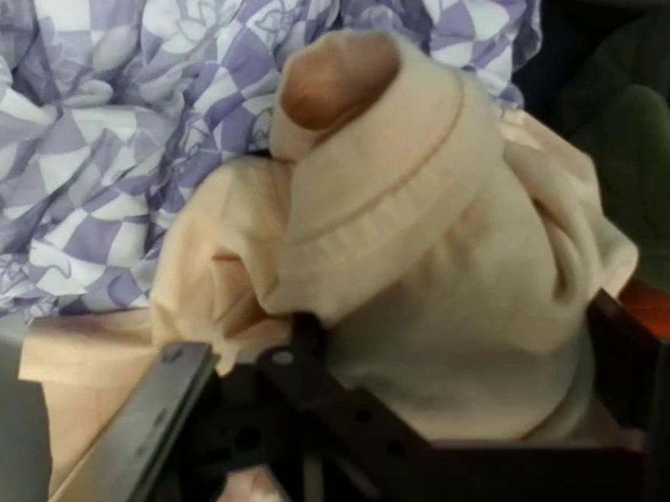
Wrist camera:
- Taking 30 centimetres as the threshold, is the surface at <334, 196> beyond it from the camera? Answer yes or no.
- No
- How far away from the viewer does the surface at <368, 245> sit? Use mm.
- It's 142 millimetres away.
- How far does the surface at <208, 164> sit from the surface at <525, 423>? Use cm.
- Around 11.5 centimetres, point to point.
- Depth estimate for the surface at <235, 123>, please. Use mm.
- 174 millimetres, roughly.
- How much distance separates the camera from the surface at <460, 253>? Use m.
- Around 0.144 metres.
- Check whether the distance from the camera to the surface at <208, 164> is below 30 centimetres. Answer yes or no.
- Yes
